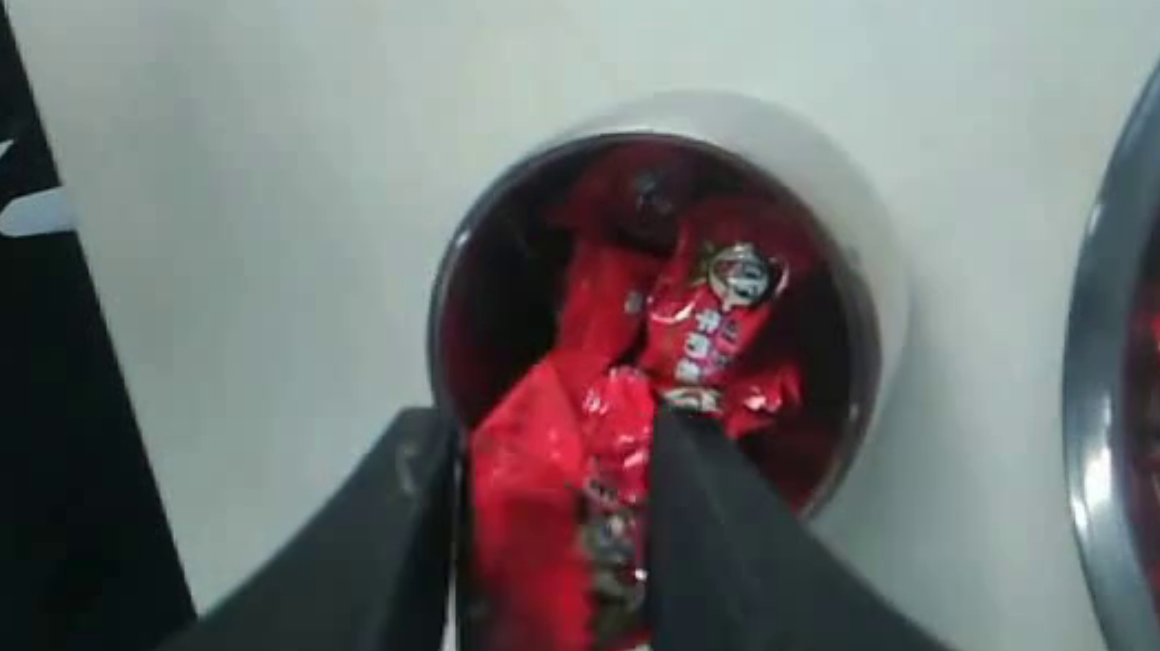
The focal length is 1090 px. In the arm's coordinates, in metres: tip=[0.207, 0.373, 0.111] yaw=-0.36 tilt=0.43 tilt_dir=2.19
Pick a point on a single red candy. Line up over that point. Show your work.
Single red candy: at (527, 565)
Where the gripper would land: (556, 485)
Error right in the picture ≈ 0.001 m
Error up in the picture ≈ -0.003 m
Picture right, in the arm's axes = (cos(yaw), sin(yaw)) = (cos(-0.36), sin(-0.36)) = (0.936, -0.352)
Picture up, in the arm's axes = (-sin(yaw), cos(yaw)) = (0.352, 0.936)
Move = error right · picture right + error up · picture up = 0.001 · (0.936, -0.352) + (-0.003) · (0.352, 0.936) = (0.000, -0.003) m
Goal = tip + move = (0.207, 0.373) + (0.000, -0.003) = (0.207, 0.370) m
Length of the move = √(0.000² + (-0.003)²) = 0.003 m
Lined up before the move (within 0.02 m)? 0.003 < 0.02, so yes
